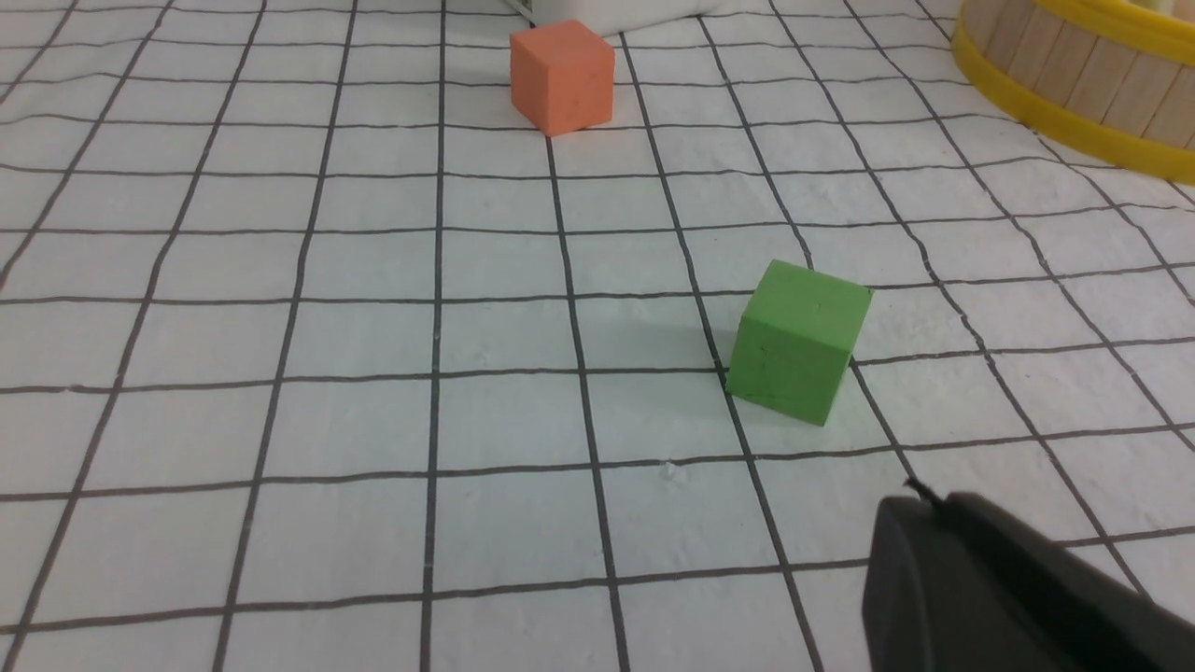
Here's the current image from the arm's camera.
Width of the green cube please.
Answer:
3.6 centimetres
